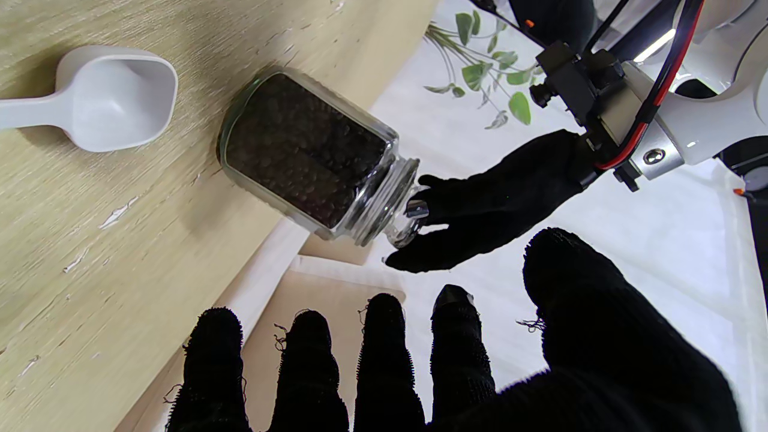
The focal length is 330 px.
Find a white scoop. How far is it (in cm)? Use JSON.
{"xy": [96, 96], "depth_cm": 13.2}
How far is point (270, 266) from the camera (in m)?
0.583
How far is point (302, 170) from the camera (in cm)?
25.2
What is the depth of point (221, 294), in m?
0.544
